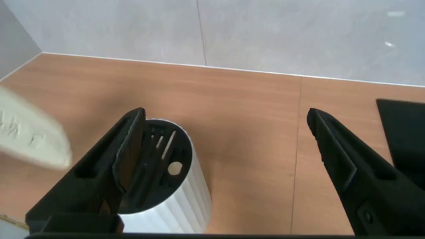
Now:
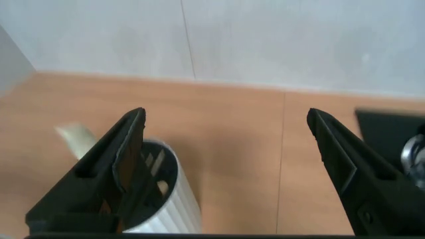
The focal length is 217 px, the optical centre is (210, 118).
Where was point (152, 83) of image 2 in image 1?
[161, 67]
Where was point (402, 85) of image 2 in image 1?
out of view
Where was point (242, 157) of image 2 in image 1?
[255, 146]
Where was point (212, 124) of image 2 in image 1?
[224, 111]
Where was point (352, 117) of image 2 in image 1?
[373, 107]
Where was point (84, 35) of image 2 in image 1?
[92, 15]
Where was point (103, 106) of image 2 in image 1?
[111, 90]
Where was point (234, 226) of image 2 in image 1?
[246, 217]
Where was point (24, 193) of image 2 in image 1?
[33, 176]
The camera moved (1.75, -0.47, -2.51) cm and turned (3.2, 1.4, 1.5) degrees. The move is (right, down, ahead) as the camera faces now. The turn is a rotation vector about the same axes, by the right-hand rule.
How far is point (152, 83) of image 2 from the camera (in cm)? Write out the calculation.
Match in image 1: (161, 67)
Lens distortion: small
With the camera's turn undone = (161, 67) rotated by (-3.2, -1.4, -1.5) degrees = (155, 81)
Shift in x = 155 − 152 = 3 px, too small to triangulate
Estimated depth ≈ 83.2 cm
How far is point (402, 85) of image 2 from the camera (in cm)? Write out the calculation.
Match in image 1: out of view, so can't triangulate
Estimated depth ≈ 59.0 cm
